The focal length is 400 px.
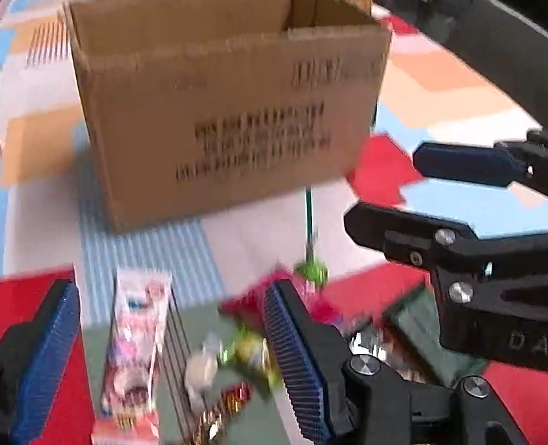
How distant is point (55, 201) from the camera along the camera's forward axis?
32.1cm

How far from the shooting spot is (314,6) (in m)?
0.353

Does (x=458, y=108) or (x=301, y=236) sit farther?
(x=458, y=108)

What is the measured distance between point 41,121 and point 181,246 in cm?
25.1

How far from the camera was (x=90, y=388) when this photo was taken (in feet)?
0.731

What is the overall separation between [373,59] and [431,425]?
0.270 metres

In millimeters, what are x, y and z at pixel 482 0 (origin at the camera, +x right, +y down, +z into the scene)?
(476, -436, 681)

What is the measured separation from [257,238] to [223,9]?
0.717 feet

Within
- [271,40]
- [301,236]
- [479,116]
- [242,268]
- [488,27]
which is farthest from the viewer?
[488,27]

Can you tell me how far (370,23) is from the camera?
0.299m

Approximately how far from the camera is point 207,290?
288mm

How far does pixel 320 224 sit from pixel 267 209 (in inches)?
1.90

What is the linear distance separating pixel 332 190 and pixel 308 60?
143mm

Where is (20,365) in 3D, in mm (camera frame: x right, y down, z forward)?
(-54, 34, 73)

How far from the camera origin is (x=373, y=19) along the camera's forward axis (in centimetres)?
29.3

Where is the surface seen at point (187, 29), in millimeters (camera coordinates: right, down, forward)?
(-75, -182, 344)

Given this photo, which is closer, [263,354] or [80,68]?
[80,68]

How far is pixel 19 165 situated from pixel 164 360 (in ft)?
0.845

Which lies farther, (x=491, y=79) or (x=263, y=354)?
(x=491, y=79)

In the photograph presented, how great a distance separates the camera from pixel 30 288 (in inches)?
10.28

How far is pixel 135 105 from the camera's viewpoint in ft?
0.739

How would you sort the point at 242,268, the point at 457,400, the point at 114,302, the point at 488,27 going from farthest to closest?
the point at 488,27 > the point at 242,268 > the point at 114,302 > the point at 457,400

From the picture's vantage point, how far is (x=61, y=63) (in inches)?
19.42
